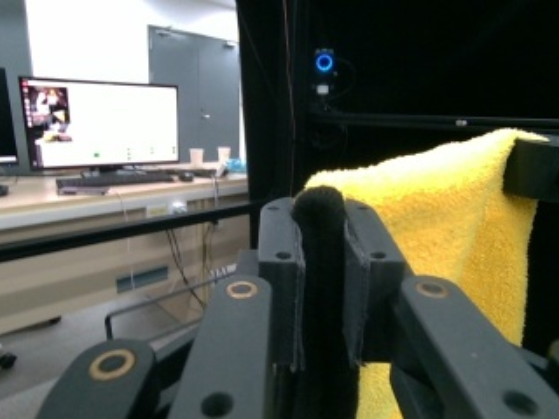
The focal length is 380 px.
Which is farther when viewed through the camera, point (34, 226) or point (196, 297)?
point (196, 297)

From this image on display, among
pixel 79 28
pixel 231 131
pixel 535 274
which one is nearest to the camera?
pixel 535 274

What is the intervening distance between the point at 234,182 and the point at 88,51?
2.707 metres

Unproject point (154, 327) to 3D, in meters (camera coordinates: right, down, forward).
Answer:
(-0.612, 0.578, 1.848)

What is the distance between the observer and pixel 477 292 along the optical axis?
178 millimetres

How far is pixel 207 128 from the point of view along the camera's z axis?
4.922 m

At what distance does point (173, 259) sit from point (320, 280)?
156.3cm

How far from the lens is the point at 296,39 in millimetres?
1317

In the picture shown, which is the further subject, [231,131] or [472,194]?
[231,131]

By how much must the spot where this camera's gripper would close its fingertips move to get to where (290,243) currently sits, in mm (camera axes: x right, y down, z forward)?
(-6, -1, -39)

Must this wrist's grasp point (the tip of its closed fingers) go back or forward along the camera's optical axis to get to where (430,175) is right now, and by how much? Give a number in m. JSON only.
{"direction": "forward", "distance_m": 0.027}

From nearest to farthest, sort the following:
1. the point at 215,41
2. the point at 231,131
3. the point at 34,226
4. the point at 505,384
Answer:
the point at 505,384, the point at 34,226, the point at 215,41, the point at 231,131

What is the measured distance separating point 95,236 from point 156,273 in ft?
1.807

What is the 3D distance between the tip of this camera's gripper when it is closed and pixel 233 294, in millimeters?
56

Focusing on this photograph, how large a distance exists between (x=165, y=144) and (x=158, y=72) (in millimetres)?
3018

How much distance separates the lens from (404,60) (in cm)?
119.0

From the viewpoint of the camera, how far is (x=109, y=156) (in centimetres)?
162.9

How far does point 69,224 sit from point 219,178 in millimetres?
656

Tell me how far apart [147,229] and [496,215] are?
1.058 metres

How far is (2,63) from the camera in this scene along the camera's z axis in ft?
5.030

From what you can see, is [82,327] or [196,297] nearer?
[196,297]

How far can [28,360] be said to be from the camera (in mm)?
1573

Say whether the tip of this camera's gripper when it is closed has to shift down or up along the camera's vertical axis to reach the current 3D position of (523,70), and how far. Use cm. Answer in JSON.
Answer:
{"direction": "up", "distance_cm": 36.1}

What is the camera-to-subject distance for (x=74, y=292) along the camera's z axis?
4.384ft

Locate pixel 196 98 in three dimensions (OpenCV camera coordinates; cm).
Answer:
(-104.4, -139.5, 475.8)

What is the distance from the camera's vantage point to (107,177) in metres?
1.561

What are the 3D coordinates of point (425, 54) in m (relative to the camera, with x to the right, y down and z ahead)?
(0.438, -0.465, 1.138)
